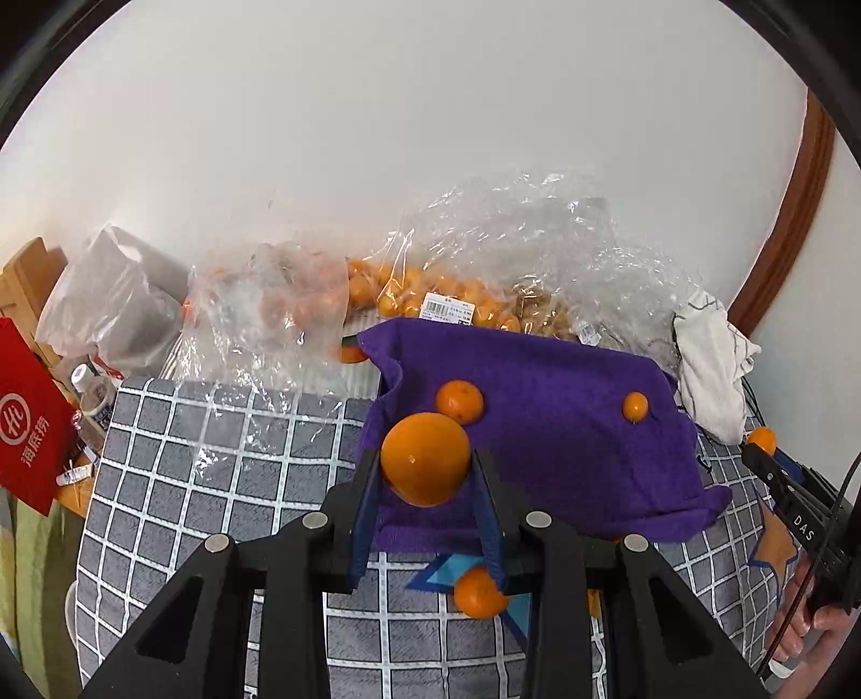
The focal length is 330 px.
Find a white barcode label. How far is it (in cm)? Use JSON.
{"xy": [444, 309], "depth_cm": 35.9}
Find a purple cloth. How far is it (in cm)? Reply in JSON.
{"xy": [560, 440], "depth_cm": 29.2}
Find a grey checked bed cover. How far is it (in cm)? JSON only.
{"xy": [396, 641], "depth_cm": 16.9}
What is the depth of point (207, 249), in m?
0.392
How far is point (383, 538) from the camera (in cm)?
18.8
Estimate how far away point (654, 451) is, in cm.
29.4
